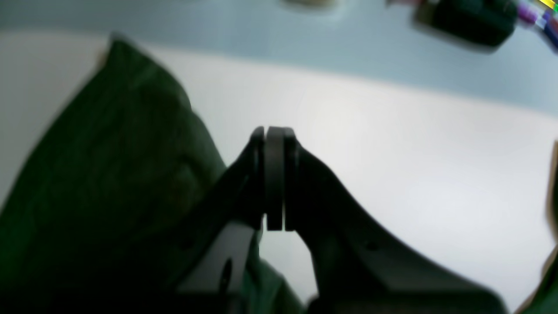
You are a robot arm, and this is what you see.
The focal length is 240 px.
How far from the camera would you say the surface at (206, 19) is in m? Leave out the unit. 0.24
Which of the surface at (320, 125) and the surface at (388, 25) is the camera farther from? surface at (388, 25)
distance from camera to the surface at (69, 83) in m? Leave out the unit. 0.21
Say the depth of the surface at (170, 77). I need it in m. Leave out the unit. 0.21
